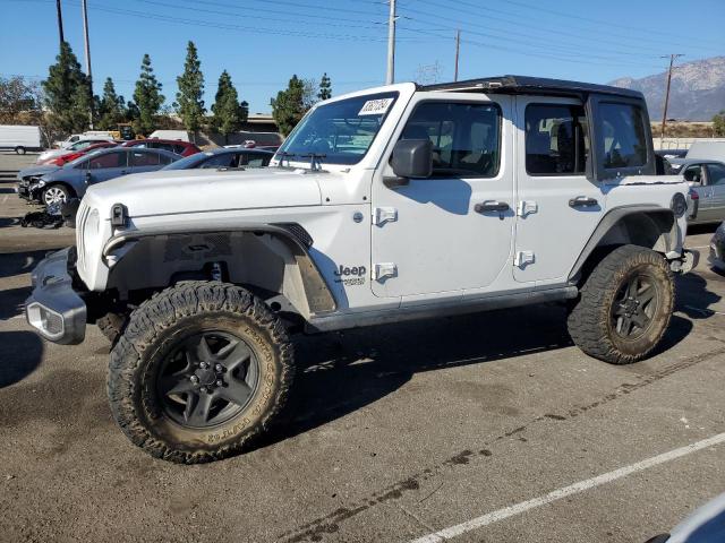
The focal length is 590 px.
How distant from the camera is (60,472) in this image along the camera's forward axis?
3.25 metres

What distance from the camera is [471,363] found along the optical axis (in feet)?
16.4

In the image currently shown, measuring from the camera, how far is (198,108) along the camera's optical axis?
175 ft

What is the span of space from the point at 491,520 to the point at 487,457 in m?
0.61

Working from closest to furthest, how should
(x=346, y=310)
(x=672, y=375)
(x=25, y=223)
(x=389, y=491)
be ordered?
(x=389, y=491), (x=346, y=310), (x=672, y=375), (x=25, y=223)

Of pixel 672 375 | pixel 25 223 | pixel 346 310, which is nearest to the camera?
pixel 346 310

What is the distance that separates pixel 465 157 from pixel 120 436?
2891mm

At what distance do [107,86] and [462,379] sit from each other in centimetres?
6069

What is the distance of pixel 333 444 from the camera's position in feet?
11.8

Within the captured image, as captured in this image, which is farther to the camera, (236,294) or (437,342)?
(437,342)

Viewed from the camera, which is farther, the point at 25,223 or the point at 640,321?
the point at 25,223

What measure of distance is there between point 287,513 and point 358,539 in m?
0.40

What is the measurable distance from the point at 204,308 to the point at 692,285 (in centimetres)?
718

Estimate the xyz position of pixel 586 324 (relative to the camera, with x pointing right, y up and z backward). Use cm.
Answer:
(182, -43, -480)

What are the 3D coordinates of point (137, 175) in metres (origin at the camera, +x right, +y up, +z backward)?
(-1.46, 0.62, -3.84)

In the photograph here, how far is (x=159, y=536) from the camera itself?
8.96 ft

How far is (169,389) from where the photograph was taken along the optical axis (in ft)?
10.8

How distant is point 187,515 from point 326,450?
2.98 feet

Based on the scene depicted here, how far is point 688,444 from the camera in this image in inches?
144

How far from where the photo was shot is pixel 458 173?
4.04 metres

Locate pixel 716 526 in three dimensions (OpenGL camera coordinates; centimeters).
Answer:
(105, -76, -175)

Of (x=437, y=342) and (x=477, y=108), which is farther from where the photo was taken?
(x=437, y=342)

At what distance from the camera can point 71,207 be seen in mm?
4414
